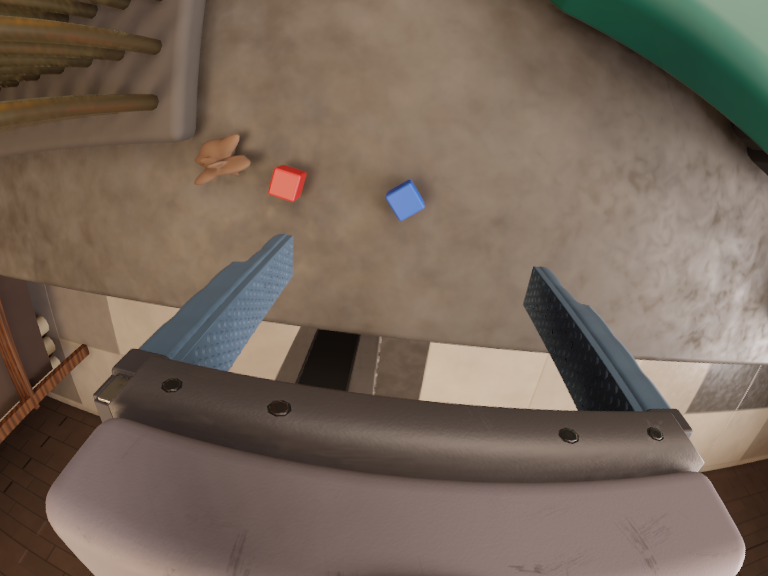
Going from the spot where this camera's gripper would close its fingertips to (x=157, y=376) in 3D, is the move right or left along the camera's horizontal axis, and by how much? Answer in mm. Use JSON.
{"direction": "left", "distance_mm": 64}

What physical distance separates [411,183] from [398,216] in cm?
3.9

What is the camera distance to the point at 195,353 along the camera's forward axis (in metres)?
0.10

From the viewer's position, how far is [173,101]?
36.3cm

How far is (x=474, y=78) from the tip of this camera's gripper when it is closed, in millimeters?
296

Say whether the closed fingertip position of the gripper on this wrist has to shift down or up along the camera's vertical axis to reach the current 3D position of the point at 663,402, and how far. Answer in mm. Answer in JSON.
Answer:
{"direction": "down", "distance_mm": 45}

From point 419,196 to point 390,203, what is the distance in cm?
3.3

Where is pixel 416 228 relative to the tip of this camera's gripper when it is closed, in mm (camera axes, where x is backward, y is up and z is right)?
(-253, 61, 23)

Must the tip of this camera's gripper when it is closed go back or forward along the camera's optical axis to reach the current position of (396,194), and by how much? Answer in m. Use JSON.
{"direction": "forward", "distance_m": 0.208}

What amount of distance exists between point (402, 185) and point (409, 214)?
3.3cm

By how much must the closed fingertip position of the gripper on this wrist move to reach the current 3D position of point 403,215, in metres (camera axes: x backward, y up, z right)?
(-0.217, 0.070, 0.006)

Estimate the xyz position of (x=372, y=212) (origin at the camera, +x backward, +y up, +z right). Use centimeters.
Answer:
(-45.6, 8.9, -1.4)

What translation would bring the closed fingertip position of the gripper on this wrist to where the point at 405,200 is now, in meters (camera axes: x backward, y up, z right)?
(-0.210, 0.085, 0.008)

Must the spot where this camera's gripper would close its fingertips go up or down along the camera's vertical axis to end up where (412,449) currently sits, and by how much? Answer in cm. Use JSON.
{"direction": "down", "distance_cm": 3.8}

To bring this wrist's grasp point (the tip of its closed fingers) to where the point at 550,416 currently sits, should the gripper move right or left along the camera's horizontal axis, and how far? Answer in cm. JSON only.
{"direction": "right", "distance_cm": 2.1}

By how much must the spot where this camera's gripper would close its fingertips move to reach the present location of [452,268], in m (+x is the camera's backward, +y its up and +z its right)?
(-0.271, 0.015, 0.069)

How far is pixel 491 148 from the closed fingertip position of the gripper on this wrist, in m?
0.28

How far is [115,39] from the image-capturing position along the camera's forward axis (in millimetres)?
259

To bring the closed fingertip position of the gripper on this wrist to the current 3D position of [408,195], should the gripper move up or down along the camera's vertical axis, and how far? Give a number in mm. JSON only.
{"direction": "up", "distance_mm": 91}

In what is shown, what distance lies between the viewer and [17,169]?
44.5cm
